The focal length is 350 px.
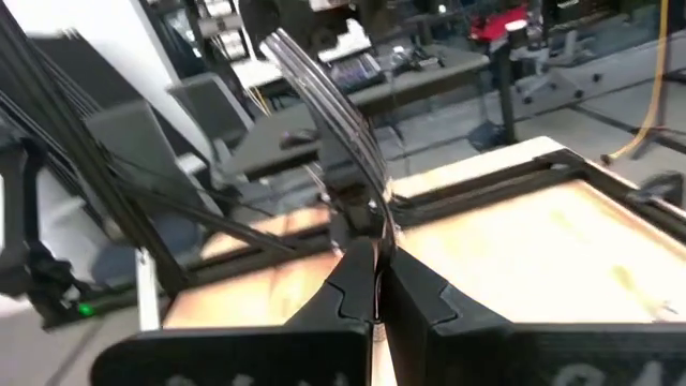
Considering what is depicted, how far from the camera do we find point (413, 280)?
76mm

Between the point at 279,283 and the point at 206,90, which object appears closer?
the point at 279,283

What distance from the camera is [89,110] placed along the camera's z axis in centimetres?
230.4

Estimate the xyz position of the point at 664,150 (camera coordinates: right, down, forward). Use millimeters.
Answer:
(1792, -238, 1958)

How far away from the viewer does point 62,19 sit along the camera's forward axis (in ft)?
8.518

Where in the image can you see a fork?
(326, 102)

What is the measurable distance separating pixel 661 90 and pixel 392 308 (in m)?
2.692

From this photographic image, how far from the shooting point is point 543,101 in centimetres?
303.2

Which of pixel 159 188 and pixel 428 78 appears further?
pixel 428 78

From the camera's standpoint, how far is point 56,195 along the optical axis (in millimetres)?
2493

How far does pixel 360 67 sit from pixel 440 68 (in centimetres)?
25.6

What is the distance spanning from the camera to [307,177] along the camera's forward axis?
3006 mm

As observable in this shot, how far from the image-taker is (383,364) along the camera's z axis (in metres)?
0.386

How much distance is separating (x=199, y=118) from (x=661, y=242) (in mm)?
2134

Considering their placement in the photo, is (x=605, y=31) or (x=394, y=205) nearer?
(x=394, y=205)

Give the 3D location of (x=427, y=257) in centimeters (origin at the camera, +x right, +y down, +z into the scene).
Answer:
(11.5, 9.7, 51.6)

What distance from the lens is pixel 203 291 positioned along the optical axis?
0.616m

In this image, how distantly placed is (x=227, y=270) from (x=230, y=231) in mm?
88
